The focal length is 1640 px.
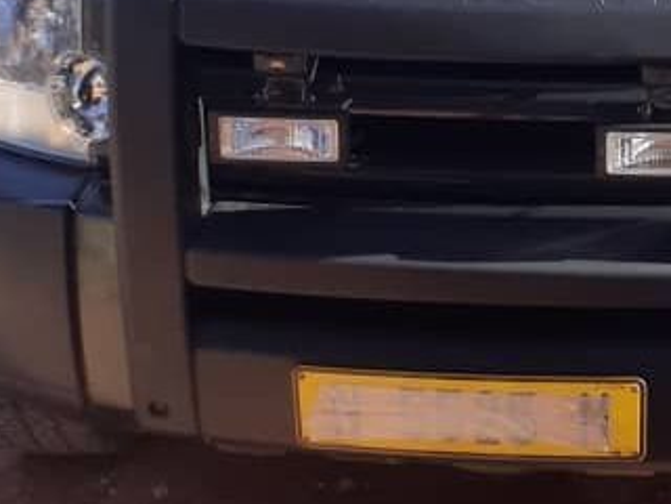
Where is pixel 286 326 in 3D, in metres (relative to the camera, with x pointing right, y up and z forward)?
(-0.07, -0.10, 2.33)

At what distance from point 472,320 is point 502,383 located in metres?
0.10

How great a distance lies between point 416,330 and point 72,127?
0.59 meters

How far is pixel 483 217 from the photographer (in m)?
2.25

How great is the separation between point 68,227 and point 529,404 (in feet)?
2.30

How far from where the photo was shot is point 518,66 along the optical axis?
86.4 inches

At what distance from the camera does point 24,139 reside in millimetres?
2513

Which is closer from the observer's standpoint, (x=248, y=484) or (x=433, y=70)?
(x=433, y=70)

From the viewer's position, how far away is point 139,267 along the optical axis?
2317 millimetres

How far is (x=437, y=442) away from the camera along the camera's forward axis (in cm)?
234

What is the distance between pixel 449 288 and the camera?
222 cm

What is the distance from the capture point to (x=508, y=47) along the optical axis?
6.88 ft

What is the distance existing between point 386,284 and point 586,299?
27cm

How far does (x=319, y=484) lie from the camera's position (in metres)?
3.48

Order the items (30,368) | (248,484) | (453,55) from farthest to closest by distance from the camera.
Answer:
(248,484) > (30,368) > (453,55)

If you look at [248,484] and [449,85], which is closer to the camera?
[449,85]

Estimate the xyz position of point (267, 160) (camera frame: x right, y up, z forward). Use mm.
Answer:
(-93, 126, 2292)

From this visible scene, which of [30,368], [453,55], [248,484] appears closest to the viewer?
[453,55]

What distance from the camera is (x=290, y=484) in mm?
3488

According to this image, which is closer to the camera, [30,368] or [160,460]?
[30,368]

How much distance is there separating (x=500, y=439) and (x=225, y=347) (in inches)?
16.0

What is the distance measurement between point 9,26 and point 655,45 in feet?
3.24

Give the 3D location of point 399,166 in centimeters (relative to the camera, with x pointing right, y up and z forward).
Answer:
(9, 12, 229)
